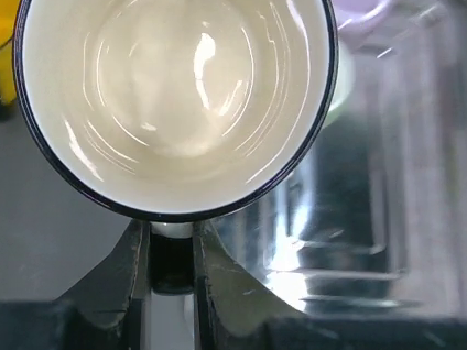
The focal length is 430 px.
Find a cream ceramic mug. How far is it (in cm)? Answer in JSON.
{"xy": [174, 111], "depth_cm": 12.7}
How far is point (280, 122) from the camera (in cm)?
12.2
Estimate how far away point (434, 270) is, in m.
0.38
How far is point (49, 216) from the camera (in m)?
0.35
